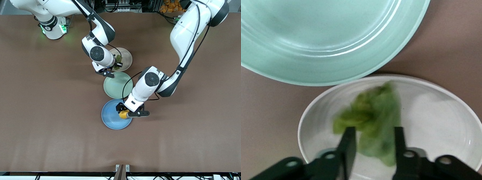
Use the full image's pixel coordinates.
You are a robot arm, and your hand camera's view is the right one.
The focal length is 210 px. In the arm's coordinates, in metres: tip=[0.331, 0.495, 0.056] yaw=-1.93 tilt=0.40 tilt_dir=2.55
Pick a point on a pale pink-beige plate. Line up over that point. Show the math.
Pale pink-beige plate: pixel (447, 125)
Spot straight below the gripper: (379, 112)
Gap right in the image: about 0.066 m
Gap up in the image: about -0.027 m
Image right, in the arm's axes = (cos(yaw), sin(yaw)) = (cos(-1.93), sin(-1.93)) = (-0.352, -0.936)
Image up, in the arm's axes = (-sin(yaw), cos(yaw)) = (0.936, -0.352)
Move = gap right * image right + gap up * image up = 0.066 * (-0.352, -0.936) + (-0.027) * (0.936, -0.352) = (-0.049, -0.052) m
Goal = tip + move = (0.331, 0.495) + (-0.049, -0.052) = (0.282, 0.443) m
Length of the move = sqrt((-0.049)^2 + (-0.052)^2) = 0.071 m
Already lined up (within 0.02 m)? 0.071 >= 0.02, so no
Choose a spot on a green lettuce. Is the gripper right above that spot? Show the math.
Green lettuce: pixel (373, 119)
Spot straight below the gripper: (379, 112)
Gap right in the image: about -0.005 m
Gap up in the image: about -0.005 m
Image right, in the arm's axes = (cos(yaw), sin(yaw)) = (cos(-1.93), sin(-1.93)) = (-0.352, -0.936)
Image up, in the arm's axes = (-sin(yaw), cos(yaw)) = (0.936, -0.352)
Move = gap right * image right + gap up * image up = -0.005 * (-0.352, -0.936) + (-0.005) * (0.936, -0.352) = (-0.003, 0.006) m
Goal = tip + move = (0.331, 0.495) + (-0.003, 0.006) = (0.328, 0.501) m
Length of the move = sqrt((-0.003)^2 + 0.006^2) = 0.007 m
Lined up (within 0.02 m)? 0.007 < 0.02, so yes
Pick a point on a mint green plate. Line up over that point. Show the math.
Mint green plate: pixel (322, 0)
Spot straight below the gripper: (379, 112)
Gap right in the image: about -0.043 m
Gap up in the image: about 0.096 m
Image right, in the arm's axes = (cos(yaw), sin(yaw)) = (cos(-1.93), sin(-1.93)) = (-0.352, -0.936)
Image up, in the arm's axes = (-sin(yaw), cos(yaw)) = (0.936, -0.352)
Move = gap right * image right + gap up * image up = -0.043 * (-0.352, -0.936) + 0.096 * (0.936, -0.352) = (0.105, 0.006) m
Goal = tip + move = (0.331, 0.495) + (0.105, 0.006) = (0.436, 0.501) m
Length of the move = sqrt(0.105^2 + 0.006^2) = 0.105 m
Already lined up (within 0.02 m)? 0.105 >= 0.02, so no
